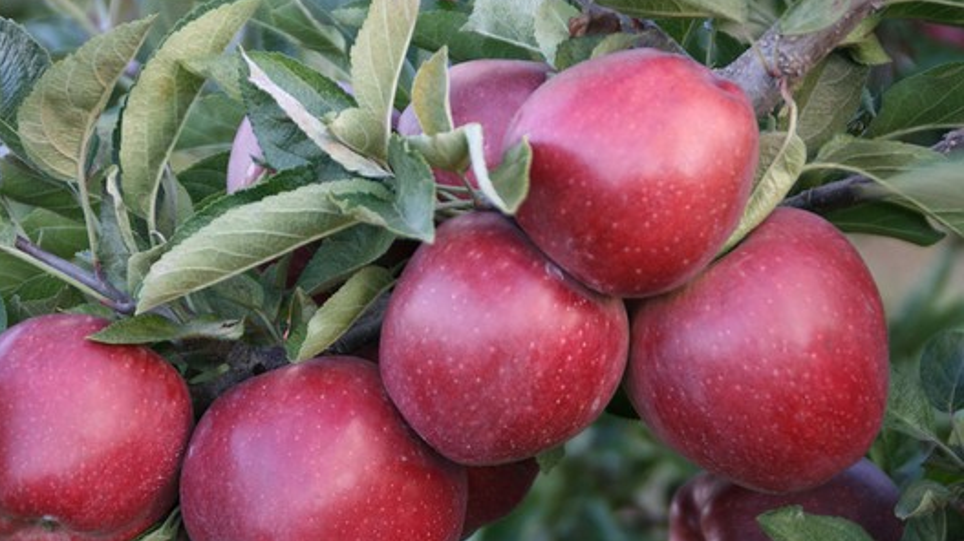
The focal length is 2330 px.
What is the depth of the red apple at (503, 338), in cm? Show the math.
Edges: (403, 270), (602, 413)
Actual size ≈ 7.4 cm
Apparent size = sqrt((602 - 403)^2 + (413 - 270)^2) = 245 px
Distance from the camera = focal length * actual size / apparent size = 2330 * 7.4 / 245 = 70.4 cm
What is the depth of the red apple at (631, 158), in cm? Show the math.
Edges: (505, 140), (758, 140)
Actual size ≈ 7.4 cm
Apparent size = 758 - 505 = 253 px
Distance from the camera = focal length * actual size / apparent size = 2330 * 7.4 / 253 = 68.2 cm
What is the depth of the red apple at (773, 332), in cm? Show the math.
Edges: (780, 207), (778, 493)
Actual size ≈ 8.9 cm
Apparent size = sqrt((780 - 778)^2 + (493 - 207)^2) = 286 px
Distance from the camera = focal length * actual size / apparent size = 2330 * 8.9 / 286 = 72.5 cm
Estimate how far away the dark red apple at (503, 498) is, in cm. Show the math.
Edges: (534, 458), (460, 540)
Actual size ≈ 3.9 cm
Apparent size = sqrt((534 - 460)^2 + (540 - 458)^2) = 110 px
Distance from the camera = focal length * actual size / apparent size = 2330 * 3.9 / 110 = 82.6 cm
